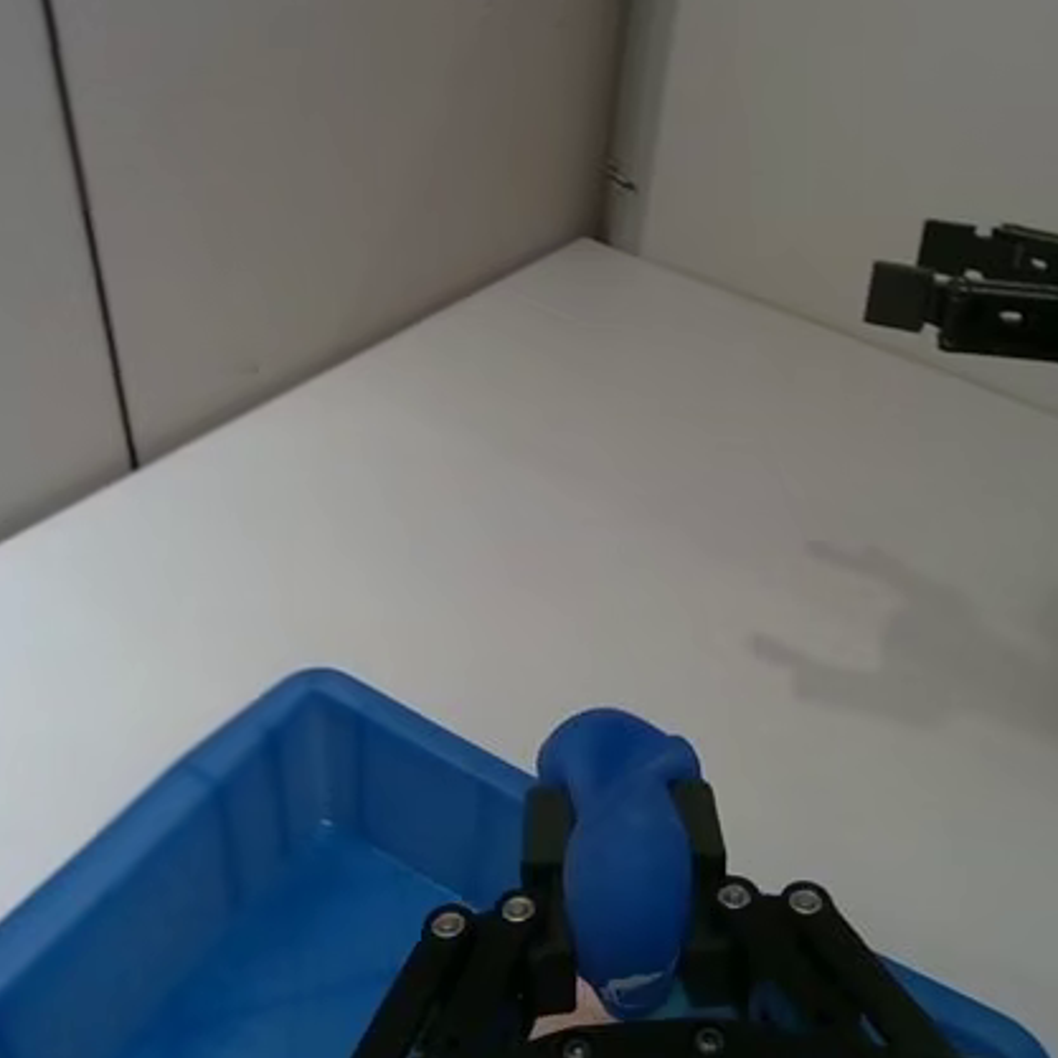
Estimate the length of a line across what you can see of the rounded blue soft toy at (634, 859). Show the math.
True size ~ 2.0 cm
Edges: (564, 874), (688, 849)
Size in the image = sqrt((688 - 564)**2 + (874 - 849)**2) = 126 px
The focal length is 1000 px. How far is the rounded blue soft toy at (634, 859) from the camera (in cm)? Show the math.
Distance = focal length * true size / size in the image = 1000 * 2.0 / 126 = 15.9 cm
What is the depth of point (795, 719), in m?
0.43
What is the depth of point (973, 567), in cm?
53.0
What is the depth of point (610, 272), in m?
0.77
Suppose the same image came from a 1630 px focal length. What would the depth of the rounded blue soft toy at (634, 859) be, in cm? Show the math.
Distance = focal length * true size / size in the image = 1630 * 2.0 / 126 = 25.9 cm
